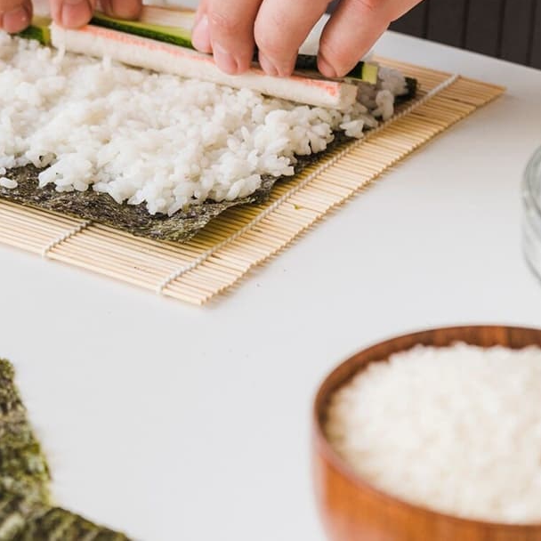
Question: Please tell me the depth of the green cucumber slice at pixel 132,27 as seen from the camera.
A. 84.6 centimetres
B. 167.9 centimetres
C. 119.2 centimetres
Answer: A. 84.6 centimetres

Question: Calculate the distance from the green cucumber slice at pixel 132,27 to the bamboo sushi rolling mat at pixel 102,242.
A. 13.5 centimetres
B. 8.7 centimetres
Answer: A. 13.5 centimetres

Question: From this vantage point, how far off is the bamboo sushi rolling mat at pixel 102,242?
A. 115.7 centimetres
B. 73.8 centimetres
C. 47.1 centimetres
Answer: B. 73.8 centimetres

